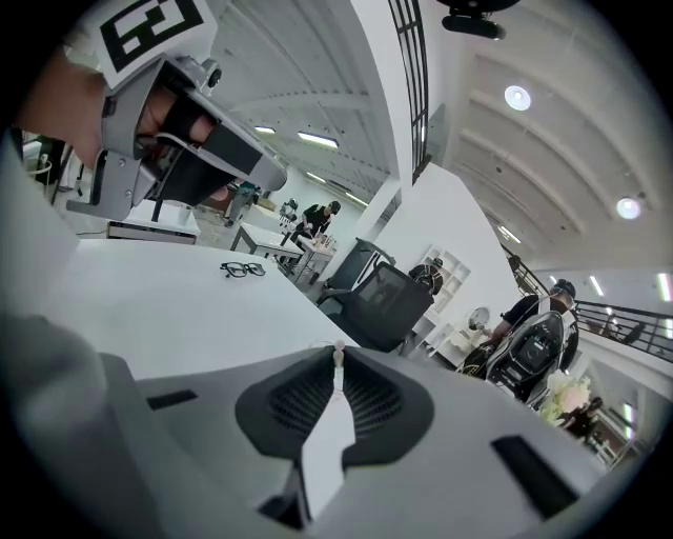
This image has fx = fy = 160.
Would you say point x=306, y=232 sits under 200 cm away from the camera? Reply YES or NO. NO
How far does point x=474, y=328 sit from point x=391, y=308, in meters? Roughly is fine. around 3.48 m
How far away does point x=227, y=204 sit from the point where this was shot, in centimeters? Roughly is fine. around 353 cm
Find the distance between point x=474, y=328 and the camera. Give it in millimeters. around 2886 mm
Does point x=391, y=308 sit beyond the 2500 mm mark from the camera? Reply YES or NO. NO
